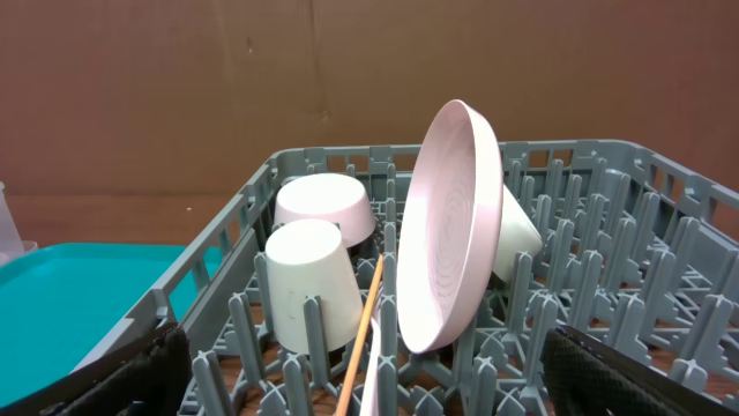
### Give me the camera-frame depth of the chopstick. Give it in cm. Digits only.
26.3

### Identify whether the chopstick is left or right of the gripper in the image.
left

